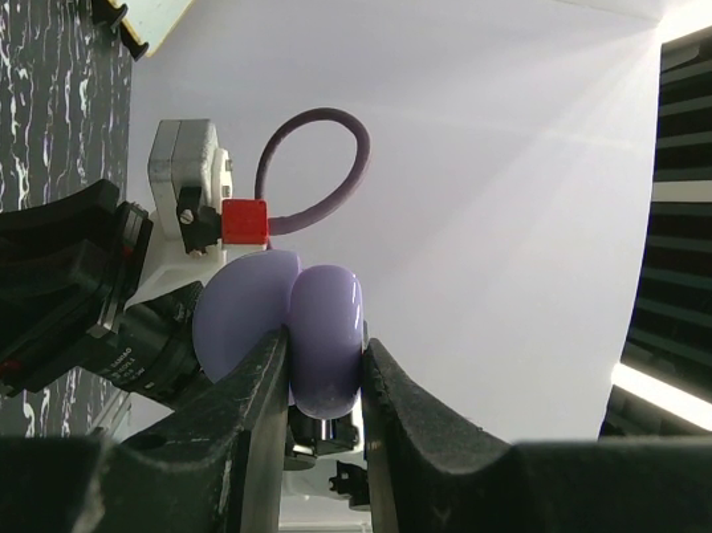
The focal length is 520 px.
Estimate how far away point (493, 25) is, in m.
0.92
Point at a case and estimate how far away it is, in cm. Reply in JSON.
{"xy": [313, 310], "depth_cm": 13.5}
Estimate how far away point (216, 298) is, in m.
0.15
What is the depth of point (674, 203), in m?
2.37
